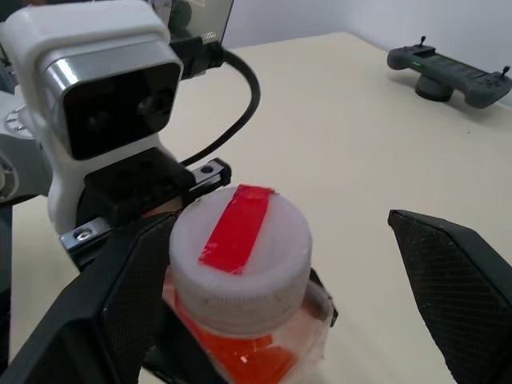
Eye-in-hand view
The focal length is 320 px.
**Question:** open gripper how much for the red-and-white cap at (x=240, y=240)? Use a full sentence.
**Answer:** Width-wise, the red-and-white cap at (x=240, y=240) comes in at 1.6 in.

